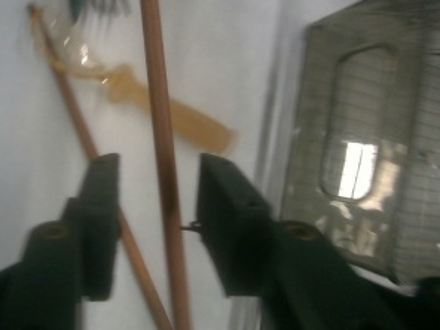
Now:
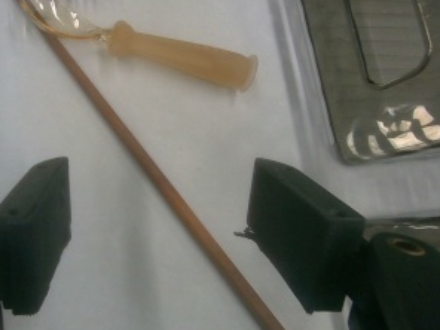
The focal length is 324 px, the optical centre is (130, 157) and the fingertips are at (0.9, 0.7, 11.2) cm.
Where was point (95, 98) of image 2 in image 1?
[83, 134]
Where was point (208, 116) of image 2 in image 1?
[180, 172]
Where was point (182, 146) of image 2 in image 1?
[148, 194]
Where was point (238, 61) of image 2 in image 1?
[221, 133]
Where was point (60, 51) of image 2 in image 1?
[61, 78]
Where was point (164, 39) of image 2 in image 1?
[161, 96]
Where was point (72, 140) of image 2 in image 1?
[52, 170]
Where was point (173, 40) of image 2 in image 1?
[169, 99]
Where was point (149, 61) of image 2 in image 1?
[142, 110]
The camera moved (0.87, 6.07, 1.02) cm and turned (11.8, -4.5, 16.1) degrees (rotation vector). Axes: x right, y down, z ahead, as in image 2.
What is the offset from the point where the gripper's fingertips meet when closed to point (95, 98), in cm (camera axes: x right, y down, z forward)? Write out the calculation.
Same point in image 1: (83, 134)
Lens distortion: small
With the camera's turn undone = (83, 134) rotated by (-11.8, 4.5, -16.1) degrees = (113, 211)
Disparity in y = 211 - 98 = 113 px
Pixels from centre = 211 - 157 = 54 px
Depth = (focal length * move down - pixels from centre * move ahead) / disparity = (324 * 6.07 - 54 * 1.02) / 113 = (1966.68 - 55.08) / 113 = 1911.6 / 113 = 16.9 cm
Right of the camera = (x - centre x) * depth / focal length = (95 - 130) * 16.9 / 324 = -1.8 cm
Down from the camera = (y - centre y) * depth / focal length = (98 - 157) * 16.9 / 324 = -3.1 cm
Offset = (right, down, depth) - fingertips = (-1.8, -3.1, 16.9) - (0.9, 0.7, 11.2) = (-2.7, -3.8, 5.7) cm
Between the fingers? no
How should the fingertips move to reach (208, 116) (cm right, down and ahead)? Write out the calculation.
Same point in image 1: (180, 172)
Lens distortion: small
With the camera's turn undone = (180, 172) rotated by (-11.8, 4.5, -16.1) degrees = (220, 221)
Disparity in y = 221 - 116 = 105 px
Pixels from centre = 221 - 157 = 64 px
Depth = (focal length * move down - pixels from centre * move ahead) / disparity = (324 * 6.07 - 64 * 1.02) / 105 = (1966.68 - 65.28) / 105 = 1901.4 / 105 = 18.1 cm
Right of the camera = (x - centre x) * depth / focal length = (208 - 130) * 18.1 / 324 = 4.4 cm
Down from the camera = (y - centre y) * depth / focal length = (116 - 157) * 18.1 / 324 = -2.3 cm
Offset = (right, down, depth) - fingertips = (4.4, -2.3, 18.1) - (0.9, 0.7, 11.2) = (3.5, -3.0, 6.9) cm
Between the fingers? no
